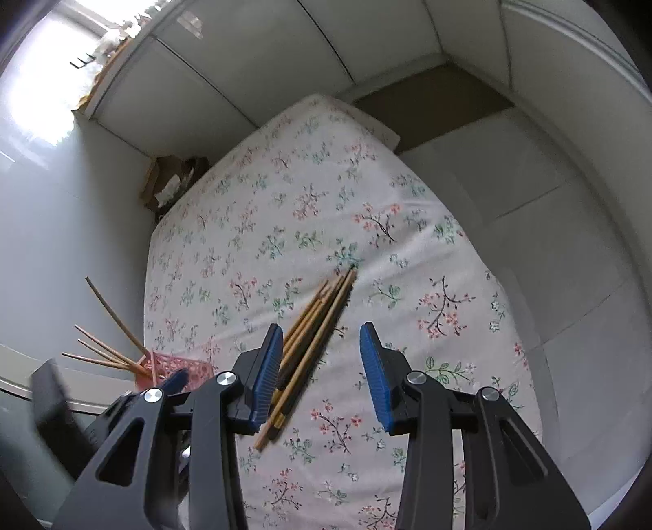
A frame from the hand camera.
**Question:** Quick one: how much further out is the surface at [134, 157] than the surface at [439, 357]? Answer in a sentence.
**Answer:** Depth difference is 50.8 cm.

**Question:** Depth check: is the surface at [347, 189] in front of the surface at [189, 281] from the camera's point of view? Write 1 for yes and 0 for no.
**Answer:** 1

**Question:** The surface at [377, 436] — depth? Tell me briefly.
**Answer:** Somewhere near 18.6 cm.

